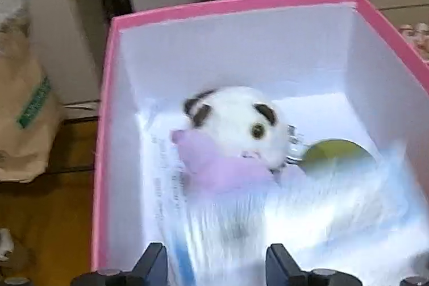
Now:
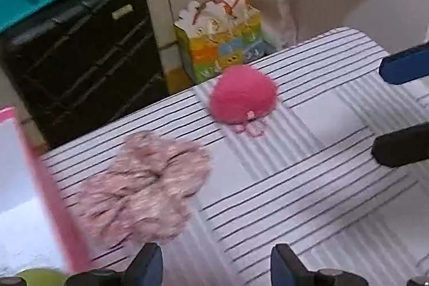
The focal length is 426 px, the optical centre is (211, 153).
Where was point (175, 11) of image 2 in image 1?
hidden
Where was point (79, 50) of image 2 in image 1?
hidden
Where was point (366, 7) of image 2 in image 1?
out of view
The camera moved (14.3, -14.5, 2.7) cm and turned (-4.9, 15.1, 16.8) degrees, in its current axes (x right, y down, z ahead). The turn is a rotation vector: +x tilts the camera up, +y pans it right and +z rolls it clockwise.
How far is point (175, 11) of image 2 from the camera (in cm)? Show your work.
Same point in image 1: hidden, so can't triangulate
Estimated depth ~ 125.5 cm
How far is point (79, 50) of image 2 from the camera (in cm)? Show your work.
Same point in image 1: hidden, so can't triangulate
Estimated depth ~ 88.5 cm
